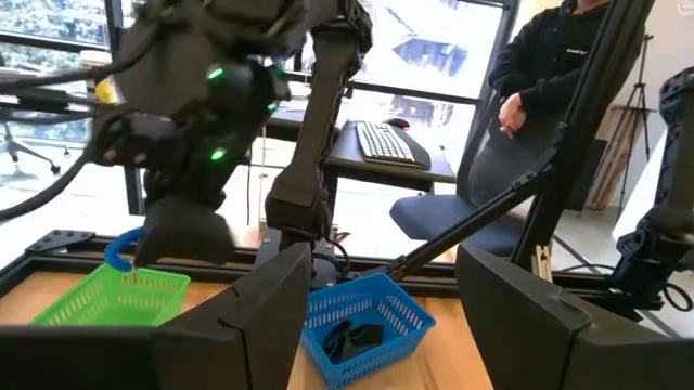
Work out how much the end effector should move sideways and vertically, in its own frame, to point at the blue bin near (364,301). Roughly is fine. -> 1 cm to the right; 26 cm down.
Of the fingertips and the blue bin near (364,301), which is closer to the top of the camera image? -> The fingertips.
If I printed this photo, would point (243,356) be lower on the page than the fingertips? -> Yes.
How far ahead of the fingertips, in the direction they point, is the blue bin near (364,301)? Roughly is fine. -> 33 cm.
